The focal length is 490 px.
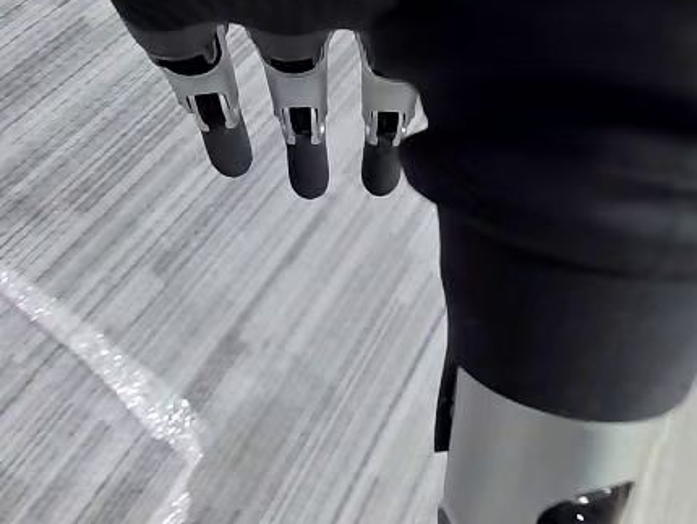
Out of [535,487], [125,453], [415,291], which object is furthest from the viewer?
[415,291]

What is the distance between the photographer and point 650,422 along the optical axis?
58 mm

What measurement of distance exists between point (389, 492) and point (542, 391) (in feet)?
2.33

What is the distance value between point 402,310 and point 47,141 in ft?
1.62

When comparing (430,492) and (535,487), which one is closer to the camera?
(535,487)

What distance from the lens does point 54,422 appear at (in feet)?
1.76

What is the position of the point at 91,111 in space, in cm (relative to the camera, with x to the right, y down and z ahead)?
(-29.7, -17.6, 60.8)

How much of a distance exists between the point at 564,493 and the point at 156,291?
0.59 meters

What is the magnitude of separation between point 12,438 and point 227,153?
497 mm

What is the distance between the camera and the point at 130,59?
643mm

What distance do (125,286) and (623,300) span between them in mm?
606

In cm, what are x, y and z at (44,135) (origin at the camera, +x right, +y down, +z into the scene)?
(-33.4, -14.0, 58.4)

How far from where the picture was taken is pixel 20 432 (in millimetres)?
523

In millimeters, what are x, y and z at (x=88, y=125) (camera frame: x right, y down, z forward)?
(-298, -158, 605)

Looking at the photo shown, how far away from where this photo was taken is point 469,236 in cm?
5.8

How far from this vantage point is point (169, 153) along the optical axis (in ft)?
2.08

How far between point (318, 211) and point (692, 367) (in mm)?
663

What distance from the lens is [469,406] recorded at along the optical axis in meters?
0.07

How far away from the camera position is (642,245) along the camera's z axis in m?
0.05

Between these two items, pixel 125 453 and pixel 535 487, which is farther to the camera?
pixel 125 453

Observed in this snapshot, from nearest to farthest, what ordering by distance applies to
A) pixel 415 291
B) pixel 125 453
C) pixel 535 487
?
pixel 535 487 < pixel 125 453 < pixel 415 291

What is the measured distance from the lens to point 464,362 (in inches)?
2.63
